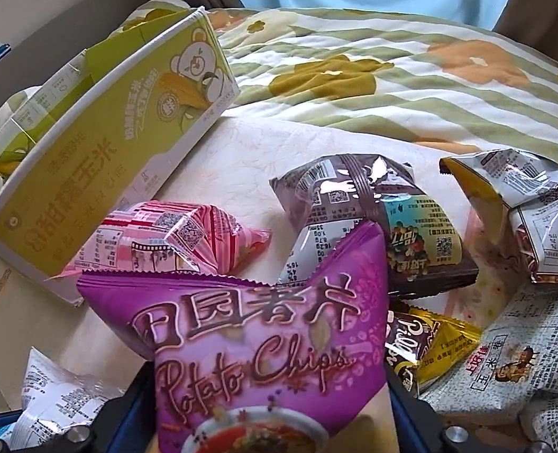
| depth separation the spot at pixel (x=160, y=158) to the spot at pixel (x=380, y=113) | 26.2cm |
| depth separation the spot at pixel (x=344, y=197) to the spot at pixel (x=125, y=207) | 8.3cm |
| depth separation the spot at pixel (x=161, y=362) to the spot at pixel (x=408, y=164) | 16.9cm |
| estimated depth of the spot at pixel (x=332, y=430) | 6.6cm |
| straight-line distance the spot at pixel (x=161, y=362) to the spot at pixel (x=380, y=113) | 55.2cm |
